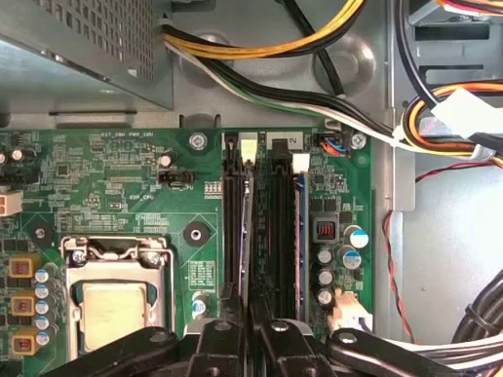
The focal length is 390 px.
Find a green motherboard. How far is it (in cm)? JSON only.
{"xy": [2, 204], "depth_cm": 17.7}
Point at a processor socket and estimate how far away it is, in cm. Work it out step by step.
Pixel: (119, 275)
Edges: (68, 298), (173, 291)
Span in the image = √((173 − 68)² + (298 − 291)²) = 105 px
Actual span ≈ 4.9 cm
Depth = focal length × actual span ÷ span in the image = 390 × 4.9 ÷ 105 = 18.2 cm
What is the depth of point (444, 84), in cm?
17.6
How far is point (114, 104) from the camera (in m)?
0.15
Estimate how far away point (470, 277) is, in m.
0.19
